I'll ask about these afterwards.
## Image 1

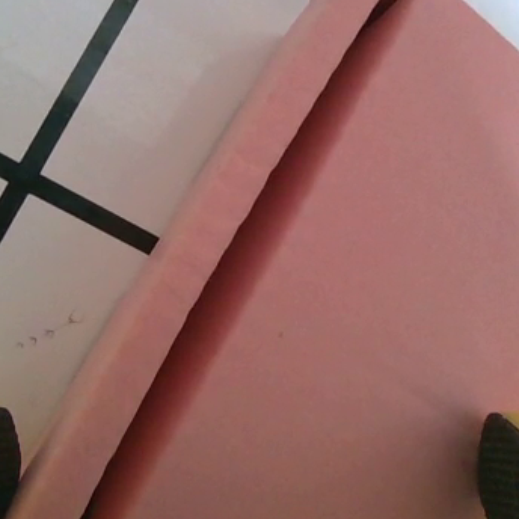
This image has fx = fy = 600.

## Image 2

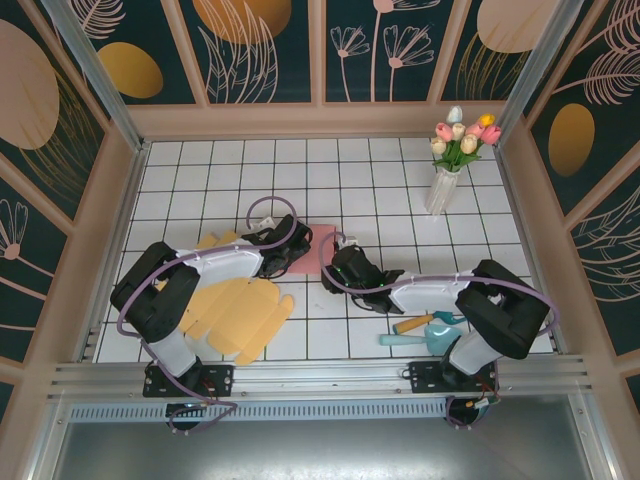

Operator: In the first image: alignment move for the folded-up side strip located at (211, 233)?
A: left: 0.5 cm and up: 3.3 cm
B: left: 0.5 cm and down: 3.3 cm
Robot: A
